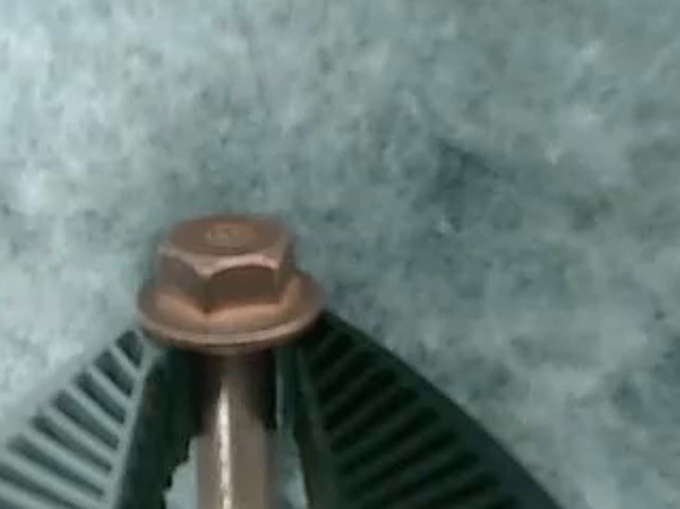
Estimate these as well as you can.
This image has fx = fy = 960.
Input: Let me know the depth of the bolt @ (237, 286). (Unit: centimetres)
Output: That's 11.2 centimetres.
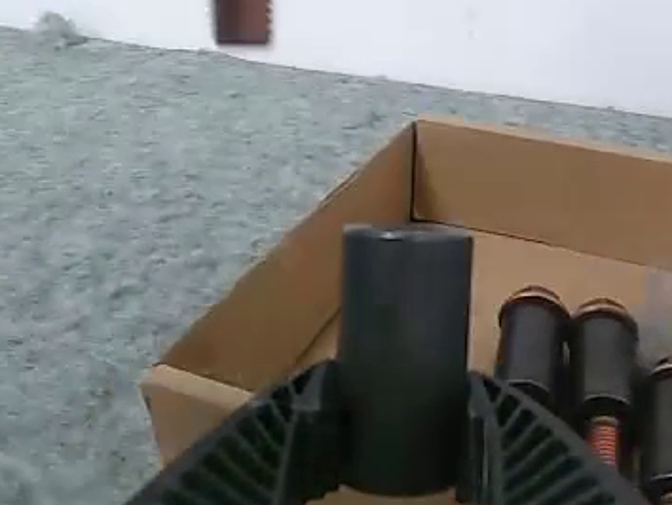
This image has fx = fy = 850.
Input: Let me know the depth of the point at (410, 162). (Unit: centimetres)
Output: That's 29.6 centimetres.
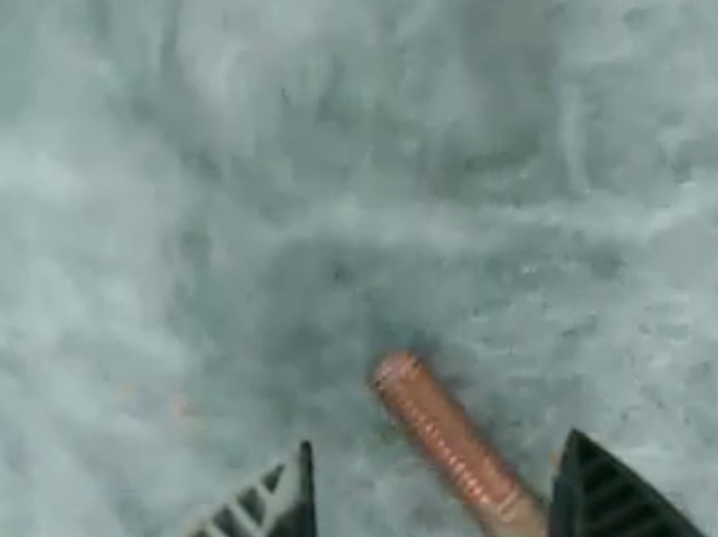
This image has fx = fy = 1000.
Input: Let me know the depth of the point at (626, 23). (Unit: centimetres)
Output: That's 15.7 centimetres.
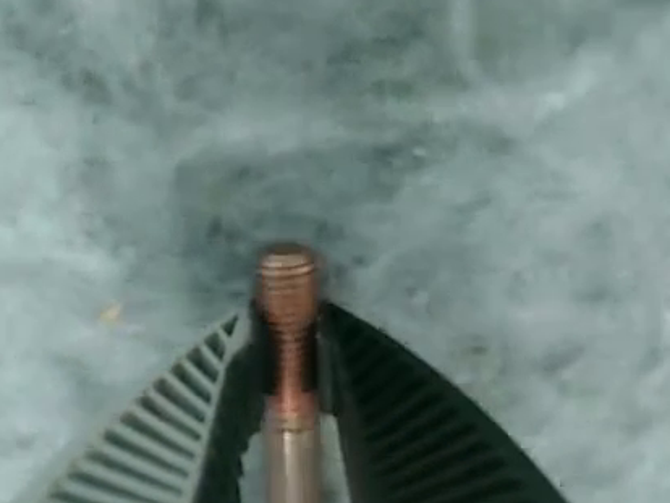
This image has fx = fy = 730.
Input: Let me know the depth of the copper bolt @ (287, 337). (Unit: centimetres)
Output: That's 12.1 centimetres.
